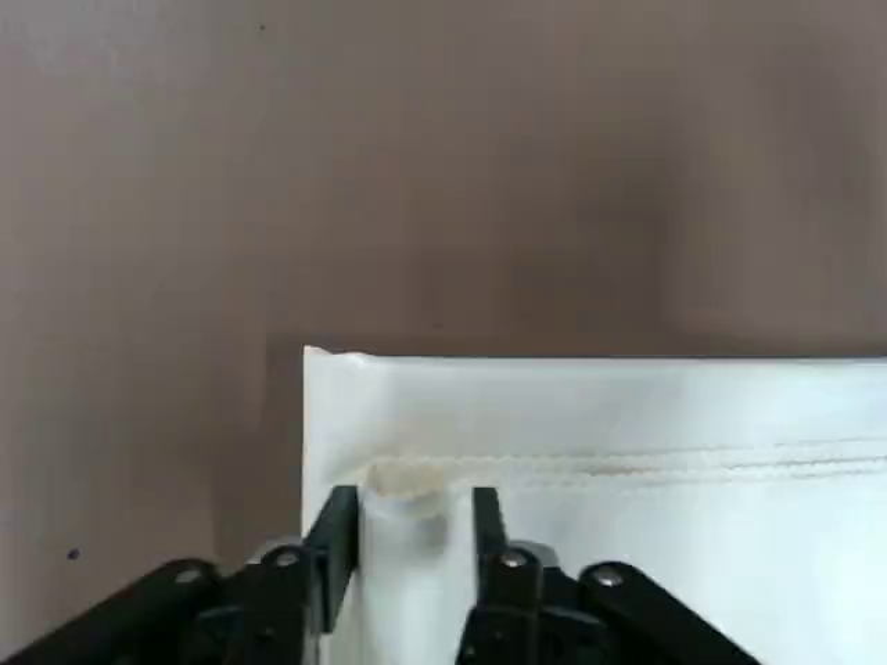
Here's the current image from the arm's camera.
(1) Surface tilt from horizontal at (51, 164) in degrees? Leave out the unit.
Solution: 0
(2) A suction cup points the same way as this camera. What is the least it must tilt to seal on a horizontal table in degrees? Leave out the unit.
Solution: 13
